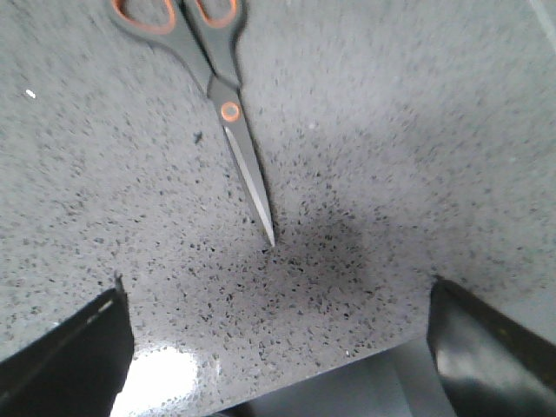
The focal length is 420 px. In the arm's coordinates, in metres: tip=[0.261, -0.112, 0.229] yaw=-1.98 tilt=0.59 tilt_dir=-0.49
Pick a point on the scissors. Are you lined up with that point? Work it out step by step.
Scissors: at (200, 39)
Spot straight below the gripper: (271, 307)
Offset right in the picture ≈ -0.038 m
Offset up in the picture ≈ 0.158 m
Picture right, in the arm's axes = (cos(yaw), sin(yaw)) = (cos(-1.98), sin(-1.98)) = (-0.398, -0.917)
Picture up, in the arm's axes = (-sin(yaw), cos(yaw)) = (0.917, -0.398)
Move = offset right × picture right + offset up × picture up = -0.038 × (-0.398, -0.917) + 0.158 × (0.917, -0.398) = (0.160, -0.028) m
Goal = tip + move = (0.261, -0.112) + (0.160, -0.028) = (0.421, -0.140) m
Length of the move = √(0.160² + (-0.028)²) = 0.162 m
Lined up (within 0.02 m)? 0.162 ≥ 0.02, so no
